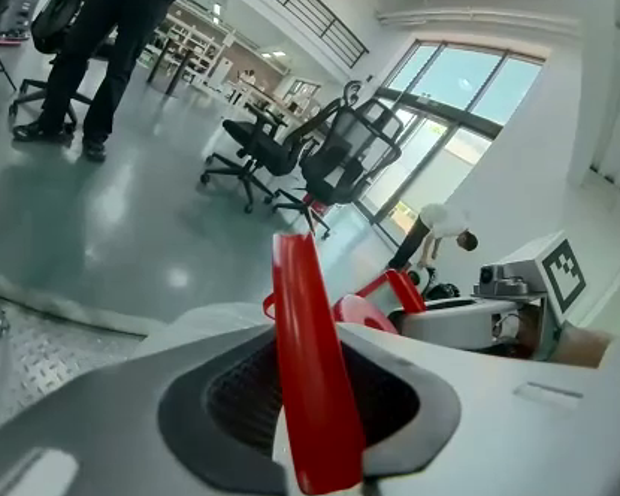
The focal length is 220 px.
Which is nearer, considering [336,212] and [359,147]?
[359,147]

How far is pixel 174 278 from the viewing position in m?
0.794

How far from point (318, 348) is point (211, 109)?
420.2 cm

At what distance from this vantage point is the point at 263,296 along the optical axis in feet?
3.461

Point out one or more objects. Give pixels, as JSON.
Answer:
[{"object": "deck", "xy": [38, 359]}, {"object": "cap", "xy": [362, 314]}]

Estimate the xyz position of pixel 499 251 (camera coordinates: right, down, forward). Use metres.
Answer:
(2.319, 0.113, 2.331)

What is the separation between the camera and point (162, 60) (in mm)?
2141

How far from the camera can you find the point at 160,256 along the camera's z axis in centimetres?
81.0

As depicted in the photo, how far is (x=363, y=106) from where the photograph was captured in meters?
1.239

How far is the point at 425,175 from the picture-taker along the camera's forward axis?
362.6 cm

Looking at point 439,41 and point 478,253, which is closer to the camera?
point 478,253

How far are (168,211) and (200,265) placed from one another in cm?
35.3

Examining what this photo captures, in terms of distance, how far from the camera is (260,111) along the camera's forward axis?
1.188m

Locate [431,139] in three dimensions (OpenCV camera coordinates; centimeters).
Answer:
(227.6, -195.1, 360.3)

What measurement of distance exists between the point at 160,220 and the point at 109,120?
24.33 inches

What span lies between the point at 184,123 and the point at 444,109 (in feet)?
14.257

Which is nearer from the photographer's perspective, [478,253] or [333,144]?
[333,144]

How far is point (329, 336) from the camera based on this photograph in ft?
0.285
